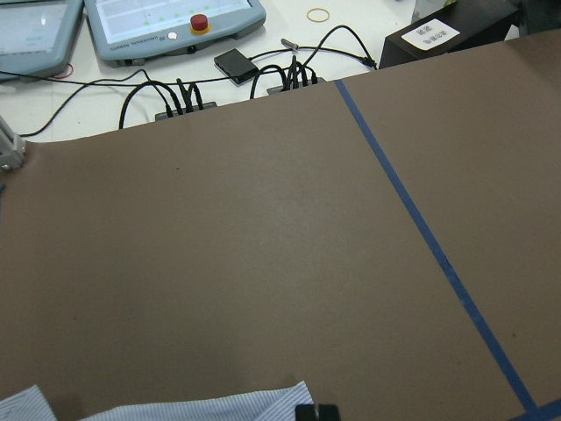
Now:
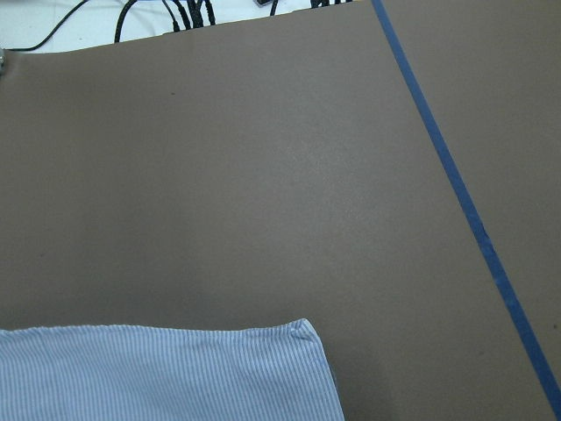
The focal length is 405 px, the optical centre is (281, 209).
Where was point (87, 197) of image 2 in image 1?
[110, 263]
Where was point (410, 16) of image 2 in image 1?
[367, 92]
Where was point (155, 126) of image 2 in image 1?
[164, 197]
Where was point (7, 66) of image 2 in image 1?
[28, 155]
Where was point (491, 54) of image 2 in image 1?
[435, 119]
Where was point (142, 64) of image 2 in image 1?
[147, 145]
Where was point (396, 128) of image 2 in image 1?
[367, 184]
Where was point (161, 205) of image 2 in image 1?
[177, 265]
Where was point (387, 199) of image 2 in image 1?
[367, 243]
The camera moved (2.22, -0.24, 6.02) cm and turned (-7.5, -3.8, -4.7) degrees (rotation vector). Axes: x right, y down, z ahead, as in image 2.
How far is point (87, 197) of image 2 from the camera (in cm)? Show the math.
In image 1: (110, 263)
Lens distortion: small
With the camera's turn undone = (110, 263) rotated by (7.5, 3.8, 4.7) degrees = (140, 196)
Shift in x = 140 - 87 = 53 px
Pixels from centre = 140 - 281 = -141 px
Depth = (focal length × move right - pixels from centre × move ahead) / shift = (405 × 2.22 - (-141) × 6.02) / 53 = (899.1 - (-848.82)) / 53 = 1747.92 / 53 = 33.0 cm
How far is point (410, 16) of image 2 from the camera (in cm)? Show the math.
In image 1: (367, 92)
Lens distortion: small
With the camera's turn undone = (367, 92) rotated by (7.5, 3.8, 4.7) degrees = (413, 39)
Shift in y = 39 - 16 = 23 px
Pixels from centre = 39 - 209 = -170 px
Depth = (focal length × move down - pixels from centre × move ahead) / shift = (405 × (-0.24) - (-170) × 6.02) / 23 = (-97.2 - (-1023.4)) / 23 = 926.2 / 23 = 40.3 cm
